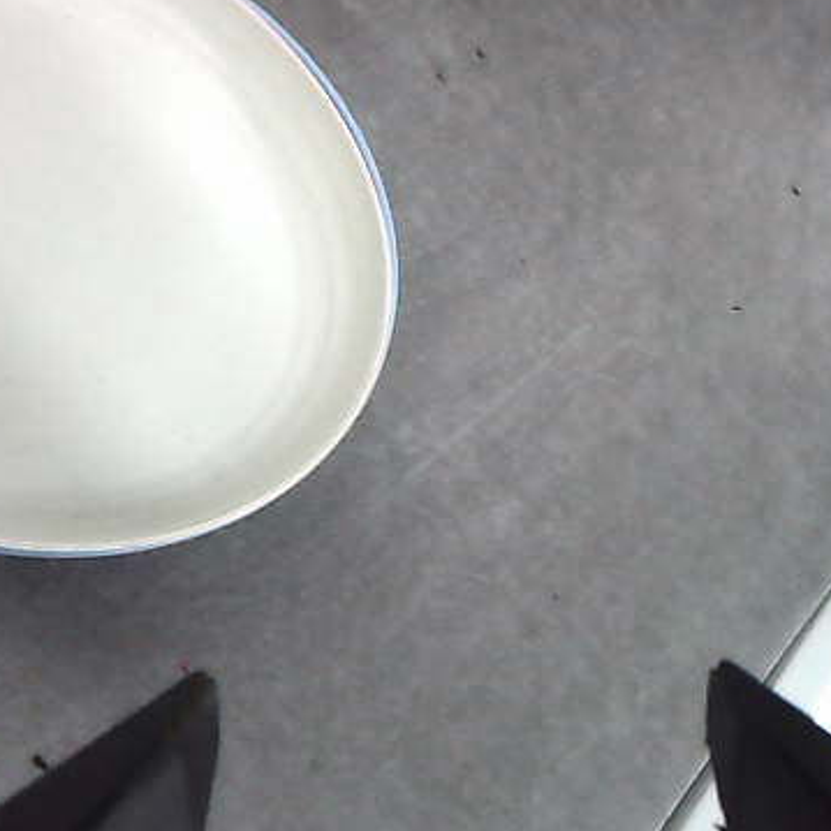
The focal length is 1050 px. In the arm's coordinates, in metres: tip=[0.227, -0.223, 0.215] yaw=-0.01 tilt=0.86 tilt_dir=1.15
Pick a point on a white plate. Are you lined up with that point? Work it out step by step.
White plate: pixel (56, 265)
Where the gripper would land if lowered straight down: (175, 820)
Error right in the picture ≈ -0.052 m
Error up in the picture ≈ 0.145 m
Picture right, in the arm's axes = (cos(yaw), sin(yaw)) = (cos(-0.01), sin(-0.01)) = (1.000, -0.010)
Picture up, in the arm's axes = (-sin(yaw), cos(yaw)) = (0.010, 1.000)
Move = error right * picture right + error up * picture up = -0.052 * (1.000, -0.010) + 0.145 * (0.010, 1.000) = (-0.051, 0.146) m
Target = tip + move = (0.227, -0.223) + (-0.051, 0.146) = (0.176, -0.077) m
Length of the move = sqrt((-0.051)^2 + 0.146^2) = 0.155 m
Lined up (within 0.02 m)? 0.155 >= 0.02, so no
